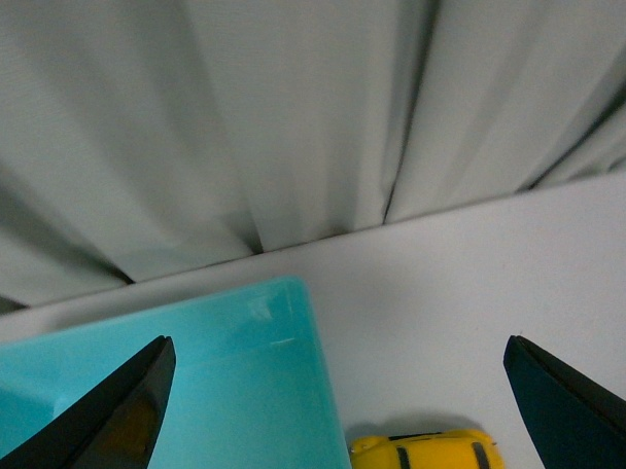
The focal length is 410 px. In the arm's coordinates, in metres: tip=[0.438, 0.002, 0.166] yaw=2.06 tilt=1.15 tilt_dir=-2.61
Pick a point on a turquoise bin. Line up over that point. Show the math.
Turquoise bin: at (251, 426)
Going straight down, the gripper lands at: (330, 453)
Error right in the picture ≈ -0.059 m
Error up in the picture ≈ 0.035 m
Picture right, in the arm's axes = (cos(yaw), sin(yaw)) = (cos(2.06), sin(2.06)) = (-0.470, 0.883)
Picture up, in the arm's axes = (-sin(yaw), cos(yaw)) = (-0.883, -0.470)
Move = error right * picture right + error up * picture up = -0.059 * (-0.470, 0.883) + 0.035 * (-0.883, -0.470) = (-0.003, -0.069) m
Target = tip + move = (0.438, 0.002) + (-0.003, -0.069) = (0.435, -0.067) m
Length of the move = sqrt((-0.003)^2 + (-0.069)^2) = 0.069 m
Lined up before the move (within 0.02 m)? 0.069 >= 0.02, so no
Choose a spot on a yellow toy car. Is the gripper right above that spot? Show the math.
Yellow toy car: at (453, 462)
Going straight down, the gripper lands at: (330, 453)
Error right in the picture ≈ 0.080 m
Error up in the picture ≈ 0.004 m
Picture right, in the arm's axes = (cos(yaw), sin(yaw)) = (cos(2.06), sin(2.06)) = (-0.470, 0.883)
Picture up, in the arm's axes = (-sin(yaw), cos(yaw)) = (-0.883, -0.470)
Move = error right * picture right + error up * picture up = 0.080 * (-0.470, 0.883) + 0.004 * (-0.883, -0.470) = (-0.041, 0.069) m
Target = tip + move = (0.438, 0.002) + (-0.041, 0.069) = (0.397, 0.071) m
Length of the move = sqrt((-0.041)^2 + 0.069^2) = 0.080 m
Lined up (within 0.02 m)? 0.080 >= 0.02, so no
